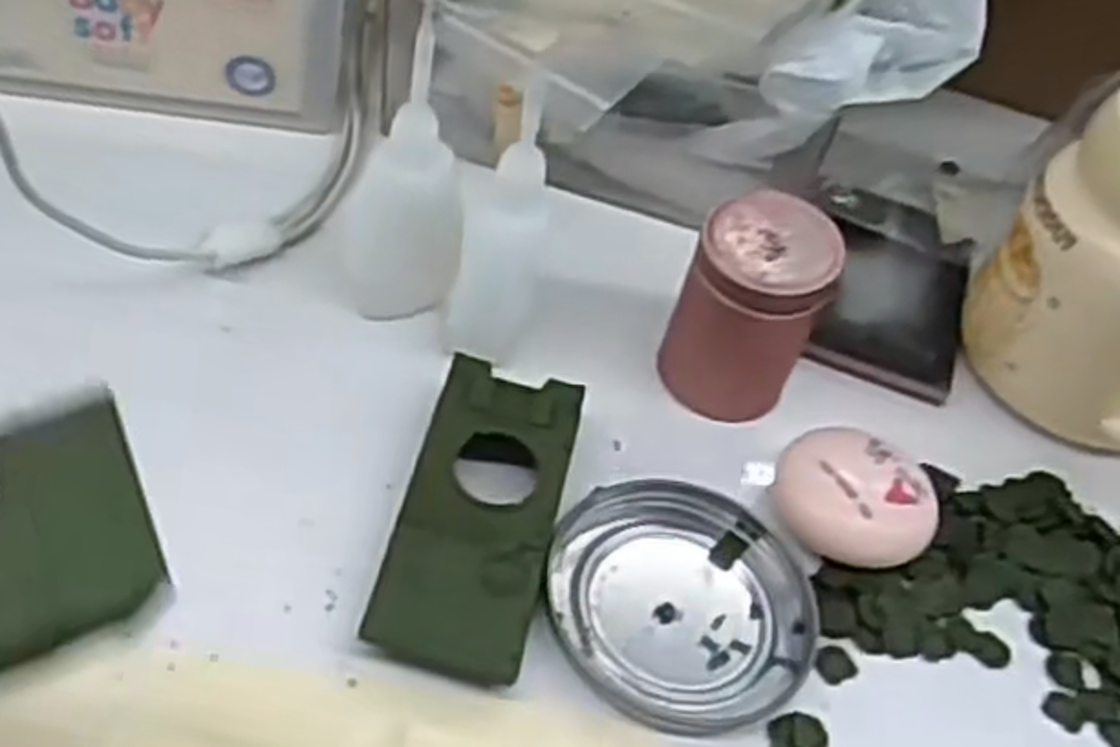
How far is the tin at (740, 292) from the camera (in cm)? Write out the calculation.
Edges: (792, 194), (712, 421)
Physical span ≈ 8.0 cm
Apparent span = √((792 − 712)² + (421 − 194)²) = 241 px
Focal length ≈ 1200 px
Distance = focal length × physical span / apparent span = 1200 × 8.0 / 241 = 39.8 cm
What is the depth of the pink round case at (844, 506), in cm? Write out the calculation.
Edges: (770, 497), (938, 497)
Physical span ≈ 5.3 cm
Apparent span = 938 − 770 = 168 px
Distance = focal length × physical span / apparent span = 1200 × 5.3 / 168 = 37.9 cm
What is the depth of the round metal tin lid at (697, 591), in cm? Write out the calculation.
Edges: (547, 607), (818, 607)
Physical span ≈ 8.2 cm
Apparent span = 818 − 547 = 271 px
Distance = focal length × physical span / apparent span = 1200 × 8.2 / 271 = 36.3 cm
